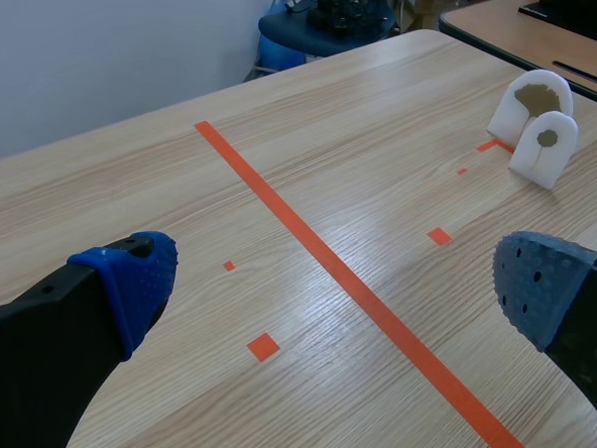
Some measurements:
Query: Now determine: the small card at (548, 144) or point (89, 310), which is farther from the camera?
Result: The small card at (548, 144)
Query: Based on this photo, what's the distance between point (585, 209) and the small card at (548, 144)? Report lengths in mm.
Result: 87mm
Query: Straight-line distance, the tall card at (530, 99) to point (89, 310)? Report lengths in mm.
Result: 546mm
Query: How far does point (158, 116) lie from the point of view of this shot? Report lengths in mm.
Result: 544mm
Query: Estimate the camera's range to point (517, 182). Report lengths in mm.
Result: 474mm
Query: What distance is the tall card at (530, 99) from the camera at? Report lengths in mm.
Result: 482mm
